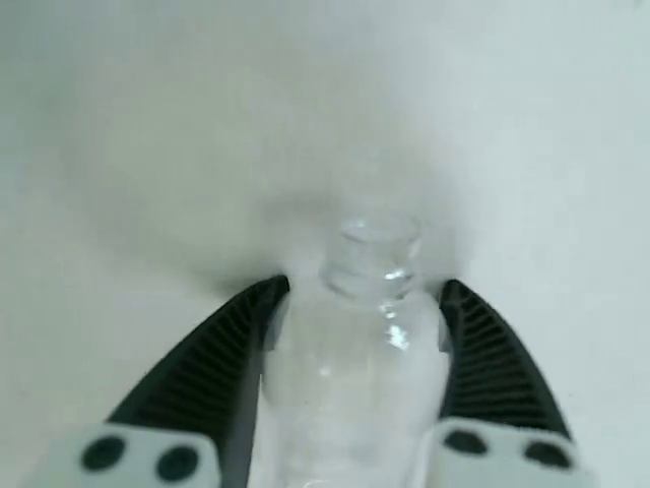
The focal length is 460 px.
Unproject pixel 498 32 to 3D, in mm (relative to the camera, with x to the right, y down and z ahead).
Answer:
(41, -53, 115)

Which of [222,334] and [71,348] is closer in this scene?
[222,334]

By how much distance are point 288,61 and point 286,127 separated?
16mm

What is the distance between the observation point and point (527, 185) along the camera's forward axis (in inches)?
5.14

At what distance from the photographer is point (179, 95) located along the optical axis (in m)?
0.118

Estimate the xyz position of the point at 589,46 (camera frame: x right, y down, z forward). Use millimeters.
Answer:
(65, -50, 117)

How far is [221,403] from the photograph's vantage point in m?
0.093

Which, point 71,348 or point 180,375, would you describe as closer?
point 180,375

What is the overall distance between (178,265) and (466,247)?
0.086m

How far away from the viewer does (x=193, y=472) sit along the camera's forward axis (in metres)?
0.074

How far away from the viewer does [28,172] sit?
0.124 m

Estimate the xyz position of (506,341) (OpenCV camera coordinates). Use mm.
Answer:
(40, 22, 106)

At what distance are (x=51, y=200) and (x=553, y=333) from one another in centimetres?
15.8

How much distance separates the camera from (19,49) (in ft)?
0.367

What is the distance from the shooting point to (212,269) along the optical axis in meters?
0.138

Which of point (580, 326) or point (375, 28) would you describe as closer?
point (375, 28)

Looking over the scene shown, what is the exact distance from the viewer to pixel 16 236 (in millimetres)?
131

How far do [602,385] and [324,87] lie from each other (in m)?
0.138

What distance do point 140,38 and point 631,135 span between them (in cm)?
13.1

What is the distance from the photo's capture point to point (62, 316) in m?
0.142

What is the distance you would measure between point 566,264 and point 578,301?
0.014m
